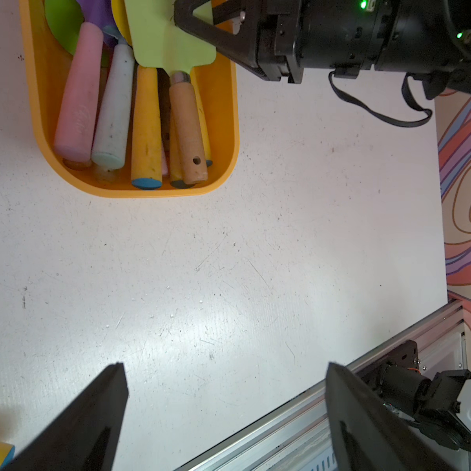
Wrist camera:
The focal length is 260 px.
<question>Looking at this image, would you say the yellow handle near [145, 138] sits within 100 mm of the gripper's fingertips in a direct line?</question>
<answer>No.</answer>
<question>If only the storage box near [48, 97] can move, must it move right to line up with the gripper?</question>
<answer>Yes.</answer>
